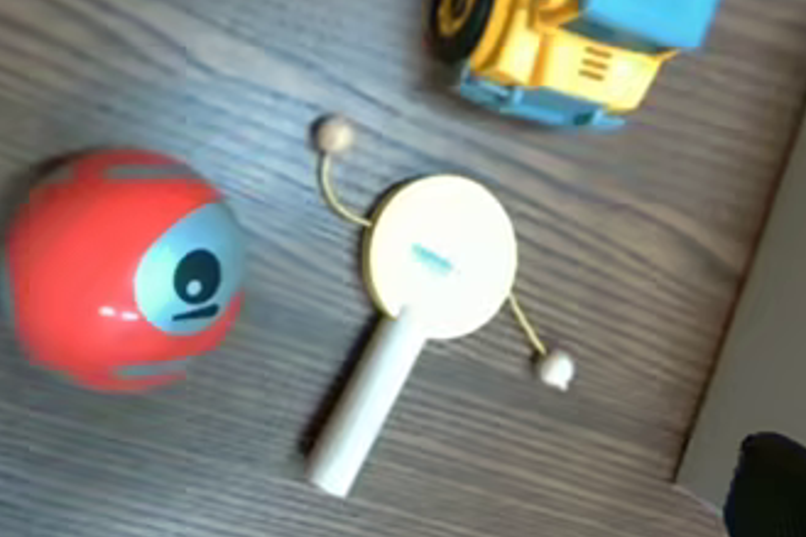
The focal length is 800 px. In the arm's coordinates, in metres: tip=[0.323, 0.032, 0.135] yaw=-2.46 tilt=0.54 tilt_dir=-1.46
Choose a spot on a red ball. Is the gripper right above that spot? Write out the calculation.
Red ball: at (123, 239)
Where the gripper would land: (217, 317)
Gap right in the image: about -0.022 m
Gap up in the image: about 0.019 m
Image right, in the arm's axes = (cos(yaw), sin(yaw)) = (cos(-2.46), sin(-2.46)) = (-0.777, -0.630)
Image up, in the arm's axes = (-sin(yaw), cos(yaw)) = (0.630, -0.777)
Move = gap right * image right + gap up * image up = -0.022 * (-0.777, -0.630) + 0.019 * (0.630, -0.777) = (0.029, -0.001) m
Goal = tip + move = (0.323, 0.032) + (0.029, -0.001) = (0.352, 0.031) m
Length of the move = sqrt(0.029^2 + (-0.001)^2) = 0.029 m
Lined up (within 0.02 m)? 0.029 >= 0.02, so no
